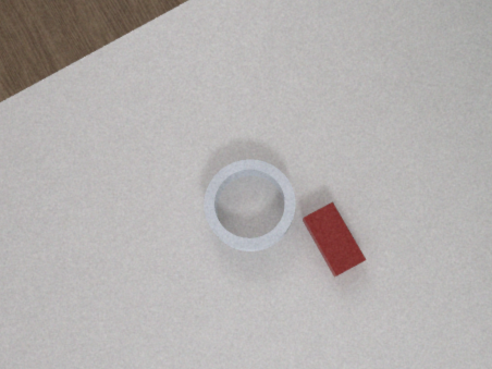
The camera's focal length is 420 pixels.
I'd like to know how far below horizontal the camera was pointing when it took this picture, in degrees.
74 degrees.
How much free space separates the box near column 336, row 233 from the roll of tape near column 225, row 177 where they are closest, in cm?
1.1 cm.
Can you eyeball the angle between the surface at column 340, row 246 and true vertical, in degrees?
90 degrees.
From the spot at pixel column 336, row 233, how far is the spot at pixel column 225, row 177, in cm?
13.4 cm.
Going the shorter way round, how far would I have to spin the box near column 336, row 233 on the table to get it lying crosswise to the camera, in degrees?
63 degrees.
